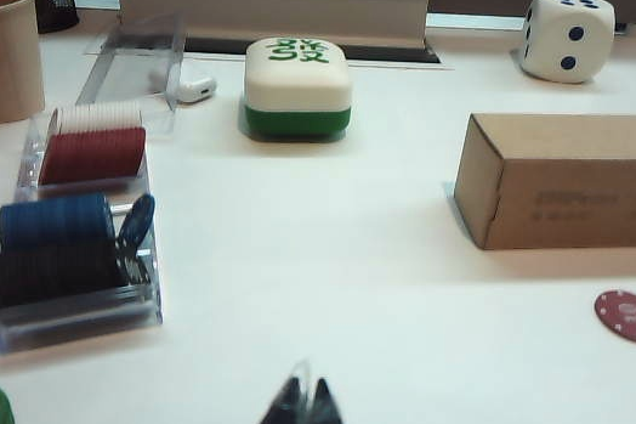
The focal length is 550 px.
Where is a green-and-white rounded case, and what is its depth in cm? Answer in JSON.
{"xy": [296, 88], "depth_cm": 42.1}
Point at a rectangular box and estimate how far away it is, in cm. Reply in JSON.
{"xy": [598, 180], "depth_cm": 33.7}
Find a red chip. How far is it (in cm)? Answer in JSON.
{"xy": [628, 315], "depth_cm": 31.3}
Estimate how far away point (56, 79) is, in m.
0.51
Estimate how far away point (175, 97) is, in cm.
48.2
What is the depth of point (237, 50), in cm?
61.5
